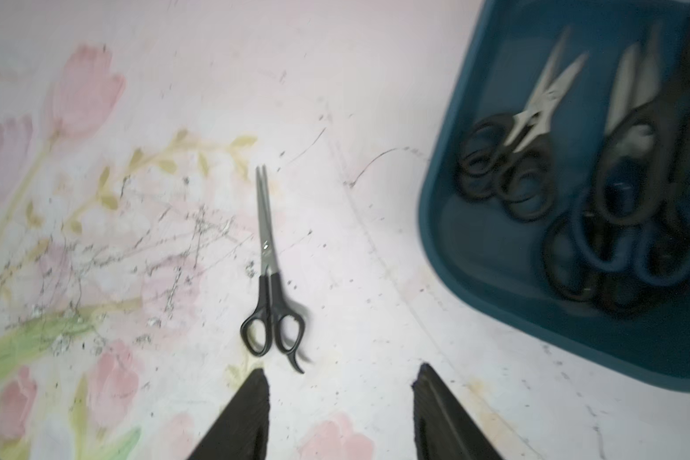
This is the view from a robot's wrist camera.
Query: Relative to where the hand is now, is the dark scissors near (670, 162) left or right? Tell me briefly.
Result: The dark scissors near (670, 162) lies to the gripper's right.
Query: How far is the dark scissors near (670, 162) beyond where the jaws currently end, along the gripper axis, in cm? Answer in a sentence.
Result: The forward distance from the fingertips along the gripper's axis to the dark scissors near (670, 162) is 9.9 centimeters.
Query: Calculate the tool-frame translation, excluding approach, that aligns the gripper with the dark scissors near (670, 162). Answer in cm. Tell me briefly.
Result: Go 18.5 centimeters to the right and 3.7 centimeters up.
